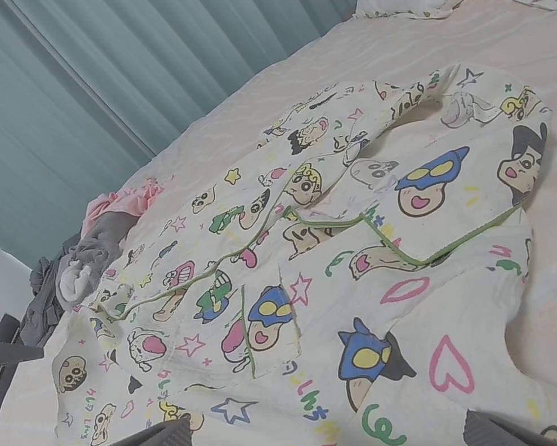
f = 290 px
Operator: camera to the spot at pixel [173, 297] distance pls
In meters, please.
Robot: ~0.30 meters
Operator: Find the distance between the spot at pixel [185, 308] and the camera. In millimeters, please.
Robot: ~268 millimeters
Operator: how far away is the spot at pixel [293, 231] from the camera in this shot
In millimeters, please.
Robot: ~220 millimeters
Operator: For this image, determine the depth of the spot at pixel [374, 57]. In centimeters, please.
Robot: ~49 centimeters
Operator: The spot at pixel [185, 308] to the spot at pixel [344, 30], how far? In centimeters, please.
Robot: ~105 centimeters
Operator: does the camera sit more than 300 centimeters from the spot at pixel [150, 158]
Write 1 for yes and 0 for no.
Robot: 0
